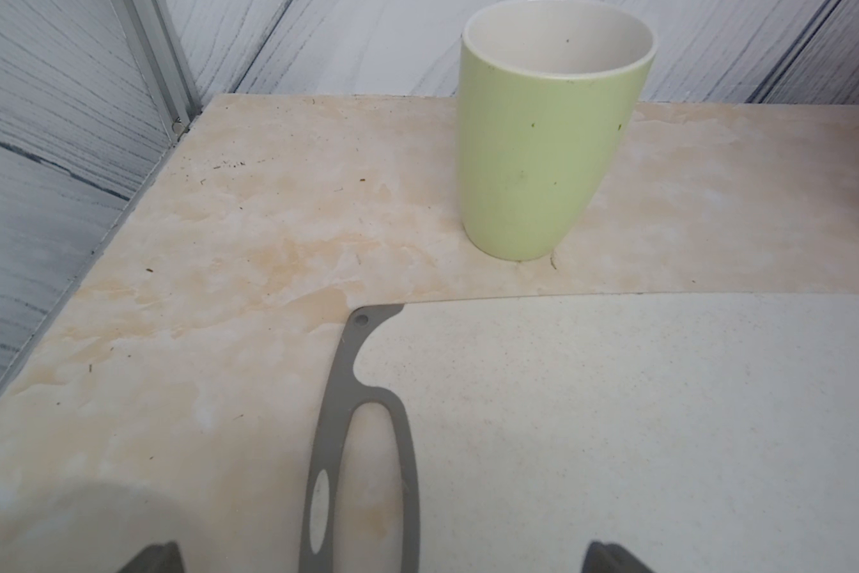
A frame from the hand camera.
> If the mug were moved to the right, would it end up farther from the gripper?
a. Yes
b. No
a
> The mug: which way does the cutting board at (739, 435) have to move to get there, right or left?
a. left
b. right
a
